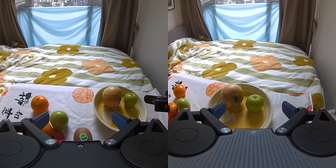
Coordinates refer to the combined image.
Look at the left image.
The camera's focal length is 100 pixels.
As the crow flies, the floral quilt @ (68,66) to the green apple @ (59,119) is 68 cm.
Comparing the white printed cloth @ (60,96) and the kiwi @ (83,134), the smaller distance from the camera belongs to the kiwi.
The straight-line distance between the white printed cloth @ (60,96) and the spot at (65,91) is 3 cm.
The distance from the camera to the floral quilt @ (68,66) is 88 cm.
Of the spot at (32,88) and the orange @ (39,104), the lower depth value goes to the orange @ (39,104).
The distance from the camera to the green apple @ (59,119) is 26 cm.
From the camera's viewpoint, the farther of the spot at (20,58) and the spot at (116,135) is the spot at (20,58).
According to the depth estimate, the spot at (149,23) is 87 cm from the camera.
